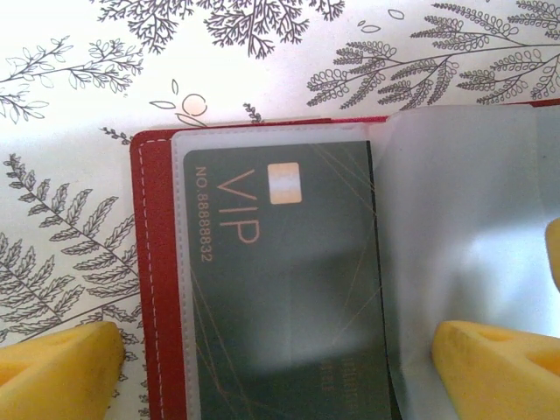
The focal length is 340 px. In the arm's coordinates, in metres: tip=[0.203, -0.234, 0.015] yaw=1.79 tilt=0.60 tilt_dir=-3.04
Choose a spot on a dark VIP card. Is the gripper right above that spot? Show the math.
Dark VIP card: pixel (280, 297)
Going straight down, the gripper lands at: (289, 335)
Error right in the image ≈ -0.003 m
Error up in the image ≈ 0.011 m
Image right, in the arm's axes = (cos(yaw), sin(yaw)) = (cos(1.79), sin(1.79)) = (-0.217, 0.976)
Image up, in the arm's axes = (-sin(yaw), cos(yaw)) = (-0.976, -0.217)
Move = error right × image right + error up × image up = -0.003 × (-0.217, 0.976) + 0.011 × (-0.976, -0.217) = (-0.010, -0.005) m
New position = tip + move = (0.203, -0.234) + (-0.010, -0.005) = (0.193, -0.239) m
Length of the move = √((-0.010)² + (-0.005)²) = 0.011 m
Lined up (within 0.02 m)? 0.011 < 0.02, so yes
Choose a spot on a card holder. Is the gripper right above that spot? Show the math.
Card holder: pixel (157, 289)
Going straight down, the gripper lands at: (289, 335)
Error right in the image ≈ -0.035 m
Error up in the image ≈ 0.014 m
Image right, in the arm's axes = (cos(yaw), sin(yaw)) = (cos(1.79), sin(1.79)) = (-0.217, 0.976)
Image up, in the arm's axes = (-sin(yaw), cos(yaw)) = (-0.976, -0.217)
Move = error right × image right + error up × image up = -0.035 × (-0.217, 0.976) + 0.014 × (-0.976, -0.217) = (-0.006, -0.037) m
New position = tip + move = (0.203, -0.234) + (-0.006, -0.037) = (0.197, -0.271) m
Length of the move = √((-0.006)² + (-0.037)²) = 0.037 m
Lined up (within 0.02 m)? 0.037 ≥ 0.02, so no
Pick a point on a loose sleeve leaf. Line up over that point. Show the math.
Loose sleeve leaf: pixel (464, 219)
Going straight down, the gripper lands at: (289, 335)
Error right in the image ≈ 0.048 m
Error up in the image ≈ 0.031 m
Image right, in the arm's axes = (cos(yaw), sin(yaw)) = (cos(1.79), sin(1.79)) = (-0.217, 0.976)
Image up, in the arm's axes = (-sin(yaw), cos(yaw)) = (-0.976, -0.217)
Move = error right × image right + error up × image up = 0.048 × (-0.217, 0.976) + 0.031 × (-0.976, -0.217) = (-0.041, 0.040) m
New position = tip + move = (0.203, -0.234) + (-0.041, 0.040) = (0.162, -0.194) m
Length of the move = √((-0.041)² + 0.040²) = 0.057 m
Already lined up (within 0.02 m)? 0.057 ≥ 0.02, so no
